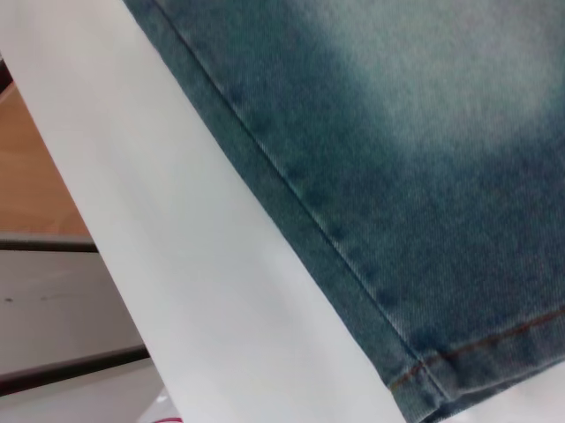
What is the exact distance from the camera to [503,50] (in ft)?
0.723

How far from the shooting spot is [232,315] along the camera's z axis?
261mm

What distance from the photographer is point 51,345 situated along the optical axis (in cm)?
49.2

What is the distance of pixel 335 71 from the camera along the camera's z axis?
0.249 metres

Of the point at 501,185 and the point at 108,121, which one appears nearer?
the point at 501,185

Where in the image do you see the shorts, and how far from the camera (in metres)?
(476, 362), 0.213 metres

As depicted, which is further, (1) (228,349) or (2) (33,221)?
(2) (33,221)

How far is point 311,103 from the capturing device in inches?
9.91

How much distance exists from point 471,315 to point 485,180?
0.182 ft

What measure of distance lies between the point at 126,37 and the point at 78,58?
0.116 feet

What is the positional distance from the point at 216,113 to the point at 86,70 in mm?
94

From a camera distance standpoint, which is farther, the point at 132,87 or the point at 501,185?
the point at 132,87

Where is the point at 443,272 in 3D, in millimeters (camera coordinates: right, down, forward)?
(64, 25, 222)

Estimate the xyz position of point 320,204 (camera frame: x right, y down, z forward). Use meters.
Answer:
(0.015, -0.004, 0.245)

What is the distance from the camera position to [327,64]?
250 mm

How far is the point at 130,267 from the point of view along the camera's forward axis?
0.287m

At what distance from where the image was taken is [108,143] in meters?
0.299

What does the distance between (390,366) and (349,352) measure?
0.064 feet
